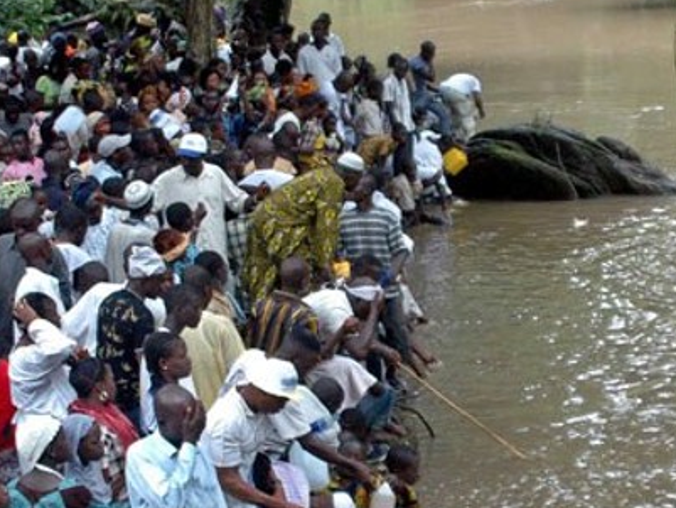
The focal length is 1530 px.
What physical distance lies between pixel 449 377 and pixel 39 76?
5.36 metres

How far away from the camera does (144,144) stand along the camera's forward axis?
32.7 feet

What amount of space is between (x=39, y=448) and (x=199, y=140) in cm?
385

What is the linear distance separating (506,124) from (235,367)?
15.3 meters

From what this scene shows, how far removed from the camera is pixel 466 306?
39.1ft

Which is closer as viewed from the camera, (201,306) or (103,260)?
(201,306)

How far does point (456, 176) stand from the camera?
1628 centimetres

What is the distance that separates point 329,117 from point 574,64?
1469cm

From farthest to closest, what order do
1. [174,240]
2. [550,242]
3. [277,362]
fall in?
[550,242] → [174,240] → [277,362]

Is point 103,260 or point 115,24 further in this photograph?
point 115,24

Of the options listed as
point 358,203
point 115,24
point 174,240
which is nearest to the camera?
point 174,240

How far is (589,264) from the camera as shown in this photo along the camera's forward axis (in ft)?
42.9

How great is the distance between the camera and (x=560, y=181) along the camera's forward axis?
15.9 metres

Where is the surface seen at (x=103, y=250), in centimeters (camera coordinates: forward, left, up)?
(841, 128, 2)

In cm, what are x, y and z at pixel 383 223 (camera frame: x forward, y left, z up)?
(938, -28, 19)

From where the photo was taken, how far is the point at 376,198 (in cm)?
959

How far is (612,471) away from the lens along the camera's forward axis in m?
8.47

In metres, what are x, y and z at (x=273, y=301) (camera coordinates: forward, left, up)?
(7.53, 0.31, -0.23)

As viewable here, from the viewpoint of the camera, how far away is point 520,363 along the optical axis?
10373 millimetres

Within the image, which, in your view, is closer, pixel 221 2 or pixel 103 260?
pixel 103 260

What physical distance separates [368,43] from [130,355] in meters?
26.3

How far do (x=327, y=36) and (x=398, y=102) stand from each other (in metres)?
1.82

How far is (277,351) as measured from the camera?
7.02m
